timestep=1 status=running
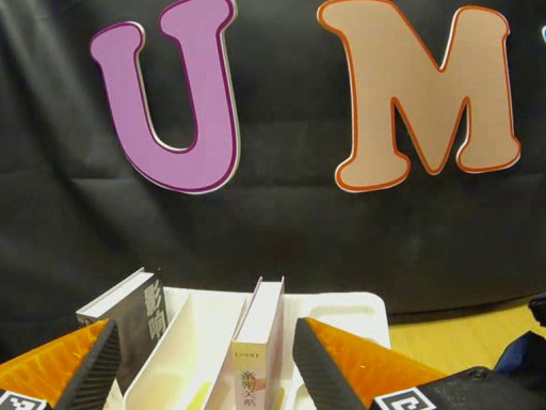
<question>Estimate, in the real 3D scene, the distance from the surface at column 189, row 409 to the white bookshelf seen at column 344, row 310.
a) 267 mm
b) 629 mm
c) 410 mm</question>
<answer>a</answer>
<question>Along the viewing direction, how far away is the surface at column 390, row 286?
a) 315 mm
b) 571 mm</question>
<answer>b</answer>
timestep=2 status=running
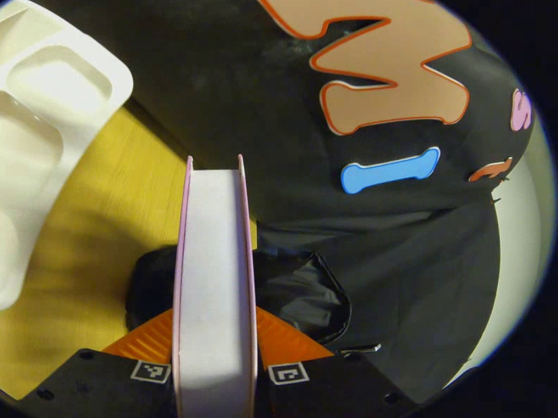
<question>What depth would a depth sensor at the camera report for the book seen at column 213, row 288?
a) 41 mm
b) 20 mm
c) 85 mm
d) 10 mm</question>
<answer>c</answer>
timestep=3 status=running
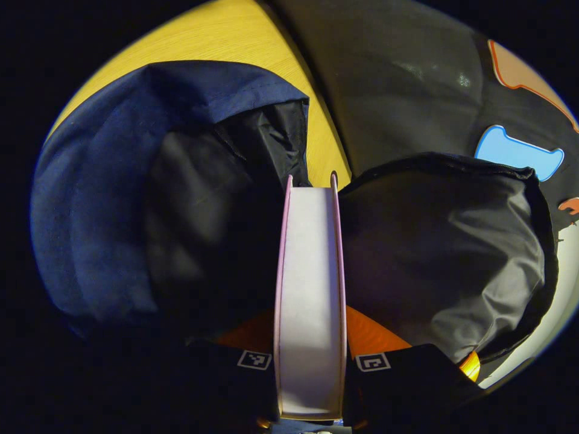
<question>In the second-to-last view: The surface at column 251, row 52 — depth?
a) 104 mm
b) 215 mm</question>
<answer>b</answer>
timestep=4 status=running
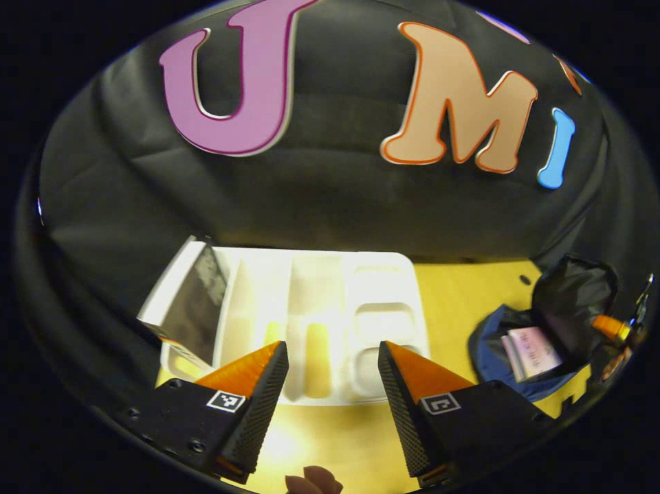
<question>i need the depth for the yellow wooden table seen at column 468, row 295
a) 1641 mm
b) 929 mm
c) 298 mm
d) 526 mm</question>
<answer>d</answer>
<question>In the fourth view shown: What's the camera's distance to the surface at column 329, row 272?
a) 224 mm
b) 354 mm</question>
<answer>b</answer>
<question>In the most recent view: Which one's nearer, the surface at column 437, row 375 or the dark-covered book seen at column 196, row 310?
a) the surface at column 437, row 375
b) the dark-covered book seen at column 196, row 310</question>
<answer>a</answer>
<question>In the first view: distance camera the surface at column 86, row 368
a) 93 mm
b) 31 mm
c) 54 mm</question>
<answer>a</answer>
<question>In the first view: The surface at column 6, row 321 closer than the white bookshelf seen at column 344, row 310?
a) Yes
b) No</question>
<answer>b</answer>
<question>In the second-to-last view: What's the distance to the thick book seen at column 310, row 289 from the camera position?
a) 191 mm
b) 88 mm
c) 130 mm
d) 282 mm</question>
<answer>b</answer>
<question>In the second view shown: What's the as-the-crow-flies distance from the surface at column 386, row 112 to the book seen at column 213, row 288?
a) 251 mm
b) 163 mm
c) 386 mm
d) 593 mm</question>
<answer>c</answer>
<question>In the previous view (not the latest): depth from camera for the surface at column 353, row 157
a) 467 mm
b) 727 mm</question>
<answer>a</answer>
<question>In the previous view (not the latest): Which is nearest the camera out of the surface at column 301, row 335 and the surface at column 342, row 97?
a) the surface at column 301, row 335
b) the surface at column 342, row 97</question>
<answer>a</answer>
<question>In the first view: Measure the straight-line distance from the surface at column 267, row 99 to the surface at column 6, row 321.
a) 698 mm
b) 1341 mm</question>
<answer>a</answer>
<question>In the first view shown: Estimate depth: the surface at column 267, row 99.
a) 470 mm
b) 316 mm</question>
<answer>a</answer>
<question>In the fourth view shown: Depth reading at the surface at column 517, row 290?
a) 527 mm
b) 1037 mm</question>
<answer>a</answer>
